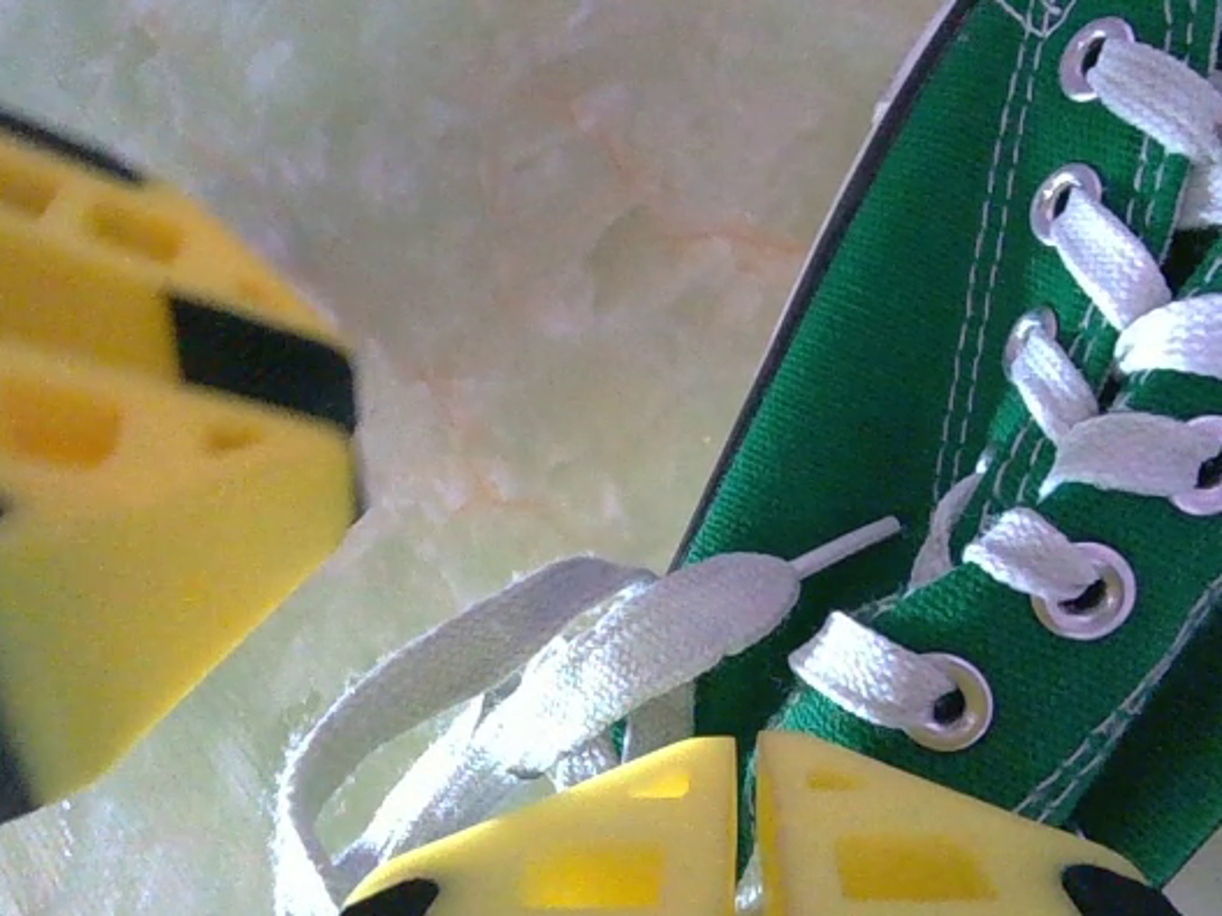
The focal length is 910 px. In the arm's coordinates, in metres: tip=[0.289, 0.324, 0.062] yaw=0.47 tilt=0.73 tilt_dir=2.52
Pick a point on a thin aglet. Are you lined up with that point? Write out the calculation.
Thin aglet: at (854, 546)
Where the gripper would land if lowered straight down: (871, 718)
Error right in the image ≈ 0.007 m
Error up in the image ≈ 0.025 m
Image right, in the arm's axes = (cos(yaw), sin(yaw)) = (cos(0.47), sin(0.47)) = (0.892, 0.453)
Image up, in the arm's axes = (-sin(yaw), cos(yaw)) = (-0.453, 0.892)
Move = error right · image right + error up · image up = 0.007 · (0.892, 0.453) + 0.025 · (-0.453, 0.892) = (-0.005, 0.025) m
New position = tip + move = (0.289, 0.324) + (-0.005, 0.025) = (0.284, 0.349) m
Distance to move = √((-0.005)² + 0.025²) = 0.025 m
Lined up (within 0.02 m)? 0.025 ≥ 0.02, so no
